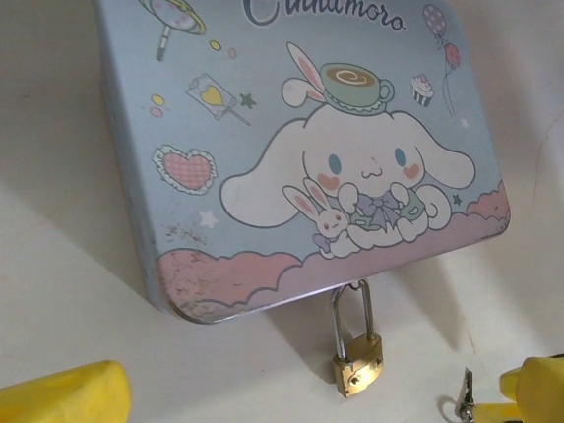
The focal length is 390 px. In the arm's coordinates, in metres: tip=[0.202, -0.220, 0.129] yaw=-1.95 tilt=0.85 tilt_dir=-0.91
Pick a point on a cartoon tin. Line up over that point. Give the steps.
Cartoon tin: pixel (295, 148)
Spot straight below the gripper: (207, 352)
Offset right in the picture: about 0.009 m
Offset up in the picture: about 0.078 m
Picture right, in the arm's axes = (cos(yaw), sin(yaw)) = (cos(-1.95), sin(-1.95)) = (-0.370, -0.929)
Picture up, in the arm's axes = (-sin(yaw), cos(yaw)) = (0.929, -0.370)
Move = offset right * picture right + offset up * picture up = 0.009 * (-0.370, -0.929) + 0.078 * (0.929, -0.370) = (0.069, -0.037) m
New position = tip + move = (0.202, -0.220) + (0.069, -0.037) = (0.271, -0.257) m
Length of the move = sqrt(0.069^2 + (-0.037)^2) = 0.078 m
Lined up to begin with (within 0.02 m)? 0.078 >= 0.02, so no
